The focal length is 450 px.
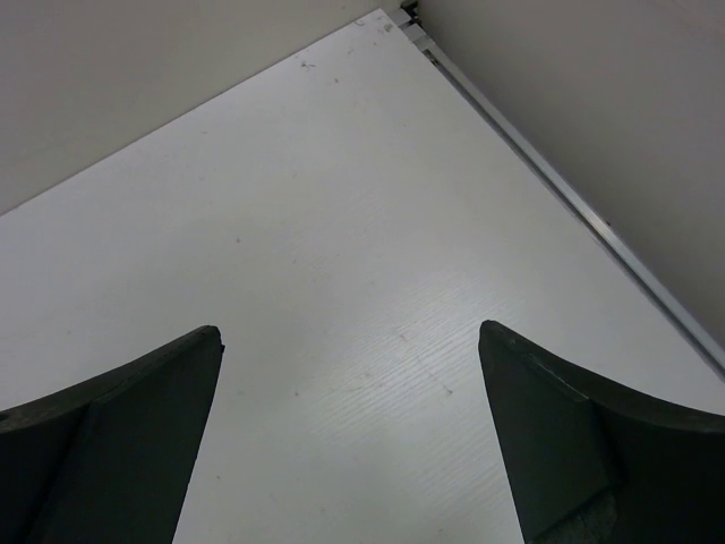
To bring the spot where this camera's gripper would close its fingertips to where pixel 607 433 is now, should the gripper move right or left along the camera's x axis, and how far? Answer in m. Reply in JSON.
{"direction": "right", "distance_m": 0.044}

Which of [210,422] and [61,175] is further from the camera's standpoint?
[61,175]

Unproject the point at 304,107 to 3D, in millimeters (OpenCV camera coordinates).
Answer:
(-64, -177, 470)

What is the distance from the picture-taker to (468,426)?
0.346 metres

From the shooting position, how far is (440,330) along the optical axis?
0.374 metres

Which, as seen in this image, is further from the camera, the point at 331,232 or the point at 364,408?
the point at 331,232

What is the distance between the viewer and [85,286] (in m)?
0.418

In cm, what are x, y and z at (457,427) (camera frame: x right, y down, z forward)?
(7.2, 11.8, 34.6)

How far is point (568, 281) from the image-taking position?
1.246ft

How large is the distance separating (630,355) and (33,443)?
39.0 centimetres

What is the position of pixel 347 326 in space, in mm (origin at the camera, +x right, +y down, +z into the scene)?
(-15, 44, 382)

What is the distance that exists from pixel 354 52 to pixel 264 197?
0.198 m

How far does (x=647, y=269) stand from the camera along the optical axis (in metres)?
0.385

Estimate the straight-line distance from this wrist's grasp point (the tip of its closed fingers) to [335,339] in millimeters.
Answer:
233

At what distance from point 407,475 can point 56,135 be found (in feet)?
1.443

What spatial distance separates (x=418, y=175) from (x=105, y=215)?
31.2cm

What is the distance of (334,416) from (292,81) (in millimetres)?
351

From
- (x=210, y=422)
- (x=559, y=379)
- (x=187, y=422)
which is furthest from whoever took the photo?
(x=210, y=422)

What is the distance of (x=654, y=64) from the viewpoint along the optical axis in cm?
31.4

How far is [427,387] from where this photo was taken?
35.9 cm

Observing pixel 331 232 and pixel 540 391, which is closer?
pixel 540 391

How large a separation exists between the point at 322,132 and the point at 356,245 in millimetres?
133

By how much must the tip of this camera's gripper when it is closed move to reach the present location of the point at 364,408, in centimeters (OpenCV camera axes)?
(0.5, 8.7, 20.8)

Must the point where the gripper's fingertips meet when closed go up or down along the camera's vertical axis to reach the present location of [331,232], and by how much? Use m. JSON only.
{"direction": "up", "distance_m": 0.058}

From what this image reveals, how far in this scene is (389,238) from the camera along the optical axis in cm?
40.8

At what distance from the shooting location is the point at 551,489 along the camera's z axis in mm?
93

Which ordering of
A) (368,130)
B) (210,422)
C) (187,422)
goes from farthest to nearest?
(368,130)
(210,422)
(187,422)
